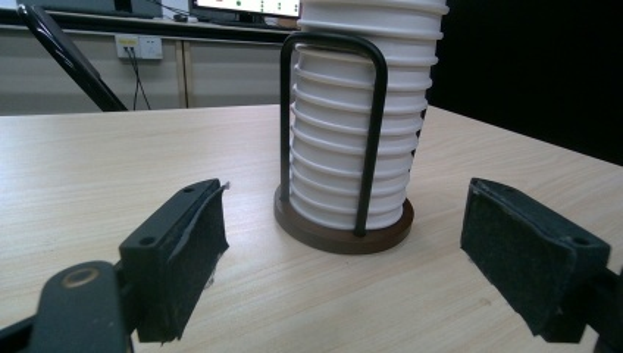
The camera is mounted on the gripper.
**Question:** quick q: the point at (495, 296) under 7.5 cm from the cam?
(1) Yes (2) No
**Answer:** 2

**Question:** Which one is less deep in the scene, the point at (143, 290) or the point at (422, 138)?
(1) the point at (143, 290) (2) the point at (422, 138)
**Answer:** 1

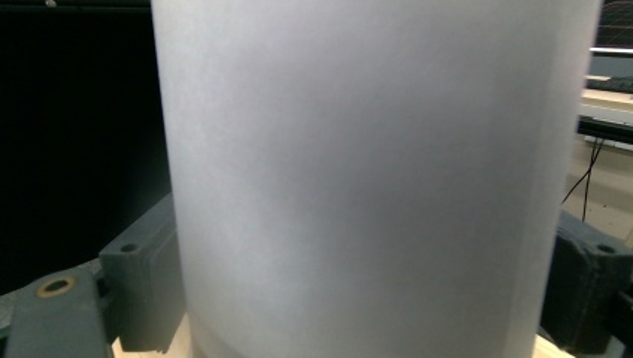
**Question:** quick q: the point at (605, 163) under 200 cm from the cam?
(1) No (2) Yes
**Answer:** 2

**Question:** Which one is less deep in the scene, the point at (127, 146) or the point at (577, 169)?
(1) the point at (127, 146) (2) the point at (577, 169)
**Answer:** 1

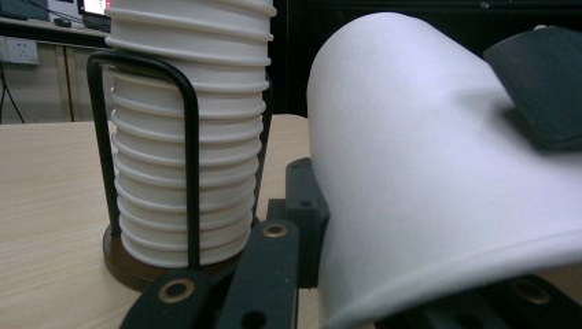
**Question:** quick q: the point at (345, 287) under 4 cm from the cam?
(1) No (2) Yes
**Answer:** 1

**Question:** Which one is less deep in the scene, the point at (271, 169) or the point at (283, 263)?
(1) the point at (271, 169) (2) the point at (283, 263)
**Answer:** 2

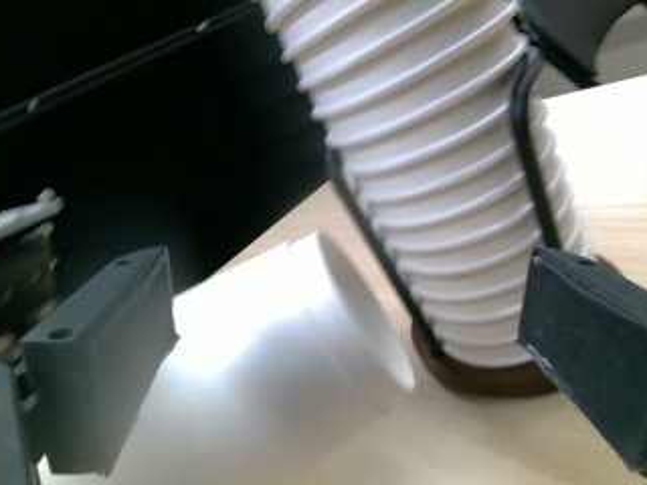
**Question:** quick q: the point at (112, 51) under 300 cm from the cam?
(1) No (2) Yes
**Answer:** 2

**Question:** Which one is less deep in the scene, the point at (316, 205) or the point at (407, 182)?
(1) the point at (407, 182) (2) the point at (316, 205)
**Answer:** 1

